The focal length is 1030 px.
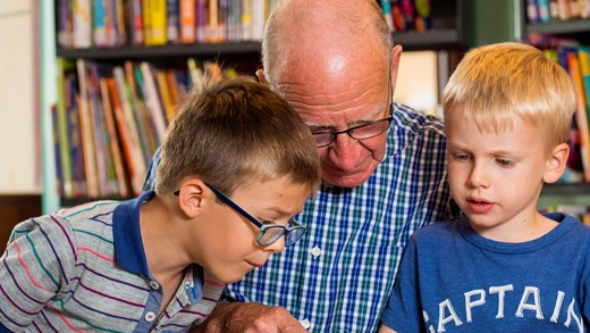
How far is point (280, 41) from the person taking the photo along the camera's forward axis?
6.02 feet

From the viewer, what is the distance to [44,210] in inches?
130

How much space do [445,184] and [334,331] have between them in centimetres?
33

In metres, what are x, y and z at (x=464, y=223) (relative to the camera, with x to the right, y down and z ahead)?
(0.28, 0.09, 1.70)

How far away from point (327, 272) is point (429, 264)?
22 centimetres

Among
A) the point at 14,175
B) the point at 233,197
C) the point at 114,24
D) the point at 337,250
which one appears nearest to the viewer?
the point at 233,197

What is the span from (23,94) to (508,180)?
3.23m

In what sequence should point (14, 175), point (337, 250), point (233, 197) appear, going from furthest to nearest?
point (14, 175) → point (337, 250) → point (233, 197)

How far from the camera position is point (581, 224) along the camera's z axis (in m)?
1.64

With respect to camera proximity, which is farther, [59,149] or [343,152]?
[59,149]

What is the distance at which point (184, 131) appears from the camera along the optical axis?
1591 mm

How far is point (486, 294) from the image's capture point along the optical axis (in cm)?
159

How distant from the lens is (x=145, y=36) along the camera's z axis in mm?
3112

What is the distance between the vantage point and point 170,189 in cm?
159

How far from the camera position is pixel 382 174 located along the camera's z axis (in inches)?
73.1

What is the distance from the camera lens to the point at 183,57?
3239mm

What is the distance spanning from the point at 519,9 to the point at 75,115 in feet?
4.54

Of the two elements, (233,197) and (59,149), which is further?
(59,149)

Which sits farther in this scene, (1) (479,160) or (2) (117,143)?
(2) (117,143)

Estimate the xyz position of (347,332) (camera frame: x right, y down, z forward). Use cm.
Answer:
(9, 28, 177)

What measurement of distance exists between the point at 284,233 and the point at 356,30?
441 mm

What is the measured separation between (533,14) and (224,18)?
91 centimetres

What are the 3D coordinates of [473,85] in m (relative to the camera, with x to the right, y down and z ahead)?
(0.28, -0.12, 1.59)
